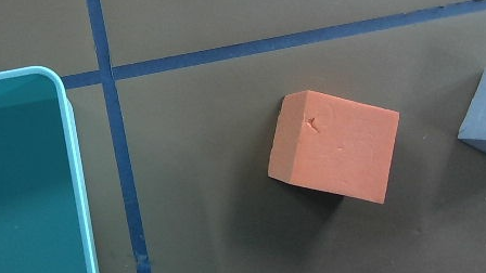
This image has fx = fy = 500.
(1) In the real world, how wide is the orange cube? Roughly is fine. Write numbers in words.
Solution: Eight centimetres.
